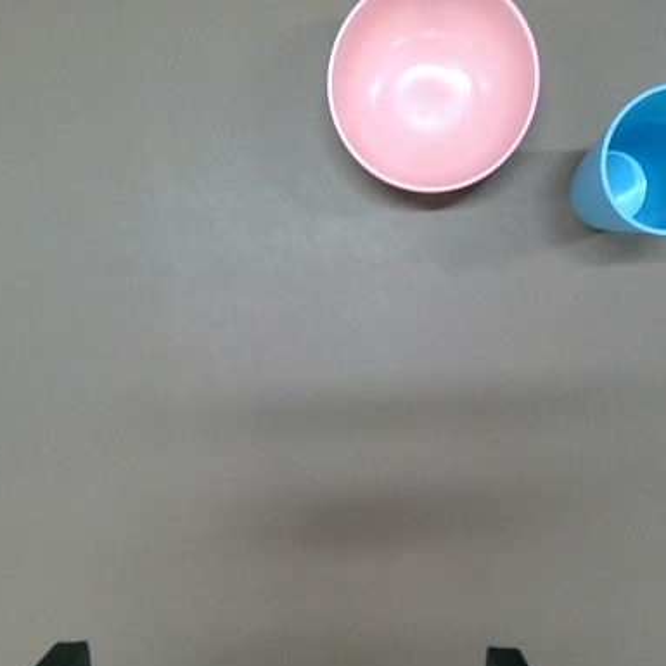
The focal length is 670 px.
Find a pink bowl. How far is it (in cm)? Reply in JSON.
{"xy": [431, 78], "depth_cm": 45.9}
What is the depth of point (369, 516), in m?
0.528
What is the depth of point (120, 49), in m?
0.476
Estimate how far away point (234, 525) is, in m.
0.533
